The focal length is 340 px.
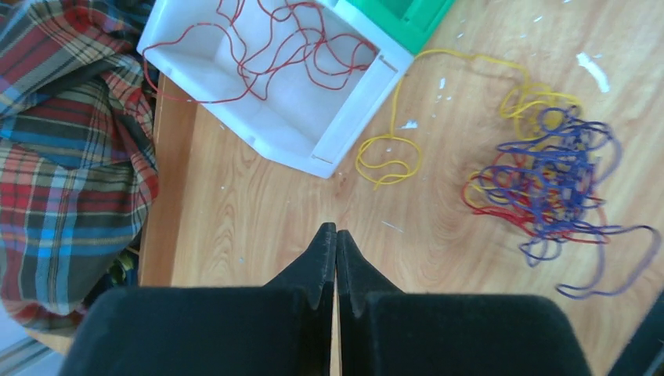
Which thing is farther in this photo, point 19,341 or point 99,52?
point 19,341

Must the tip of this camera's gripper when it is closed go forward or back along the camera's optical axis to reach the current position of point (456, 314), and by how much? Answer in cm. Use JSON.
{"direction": "back", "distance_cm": 11.6}

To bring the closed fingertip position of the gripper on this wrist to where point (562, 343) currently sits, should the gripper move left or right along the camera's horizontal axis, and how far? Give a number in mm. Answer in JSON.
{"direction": "right", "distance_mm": 22}

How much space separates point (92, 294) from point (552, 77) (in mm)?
477

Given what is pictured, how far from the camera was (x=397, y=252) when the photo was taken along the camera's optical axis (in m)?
0.321

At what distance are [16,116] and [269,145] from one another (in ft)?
0.594

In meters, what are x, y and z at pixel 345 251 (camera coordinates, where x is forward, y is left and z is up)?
(0.110, -0.002, -0.020)

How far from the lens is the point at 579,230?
26.6cm

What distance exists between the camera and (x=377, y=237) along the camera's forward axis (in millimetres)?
324

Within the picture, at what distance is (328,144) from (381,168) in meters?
0.061

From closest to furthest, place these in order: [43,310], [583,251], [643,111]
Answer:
[643,111] → [583,251] → [43,310]

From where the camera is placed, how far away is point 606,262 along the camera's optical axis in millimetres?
269

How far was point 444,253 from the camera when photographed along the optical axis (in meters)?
0.307

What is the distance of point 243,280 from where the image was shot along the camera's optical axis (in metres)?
0.384

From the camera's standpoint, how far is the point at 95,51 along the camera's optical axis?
247mm

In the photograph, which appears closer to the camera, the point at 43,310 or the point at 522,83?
the point at 522,83

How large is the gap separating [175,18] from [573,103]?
1.038 ft

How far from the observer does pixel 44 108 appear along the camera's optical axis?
24.6 centimetres

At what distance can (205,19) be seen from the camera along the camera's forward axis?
28.9 centimetres

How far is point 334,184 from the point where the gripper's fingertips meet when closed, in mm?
179

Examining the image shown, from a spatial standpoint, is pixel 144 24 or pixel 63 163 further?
pixel 144 24

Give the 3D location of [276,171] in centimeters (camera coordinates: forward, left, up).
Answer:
(34.2, 6.3, 2.0)

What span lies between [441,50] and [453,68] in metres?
0.018

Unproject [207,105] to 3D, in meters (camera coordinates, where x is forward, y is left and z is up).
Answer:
(0.259, 0.100, 0.066)

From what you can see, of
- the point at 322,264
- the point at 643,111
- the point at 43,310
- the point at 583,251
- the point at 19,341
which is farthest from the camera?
the point at 19,341

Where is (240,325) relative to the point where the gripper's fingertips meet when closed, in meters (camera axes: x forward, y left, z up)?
(-0.117, 0.009, 0.006)

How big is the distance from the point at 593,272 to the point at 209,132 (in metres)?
0.378
